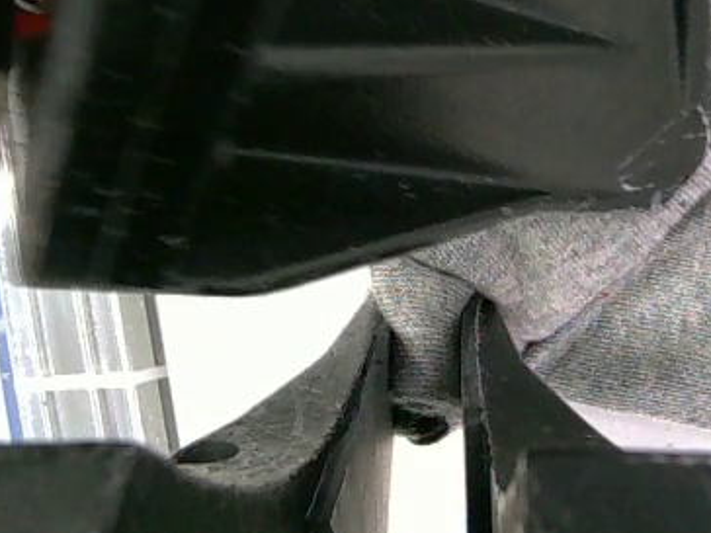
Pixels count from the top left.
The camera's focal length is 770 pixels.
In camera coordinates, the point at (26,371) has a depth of 27.9 cm.
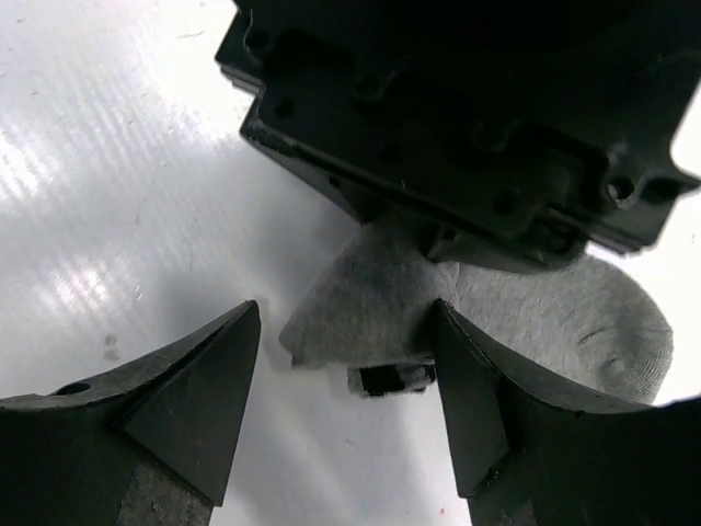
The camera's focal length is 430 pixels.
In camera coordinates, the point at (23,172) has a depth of 14.0 cm.
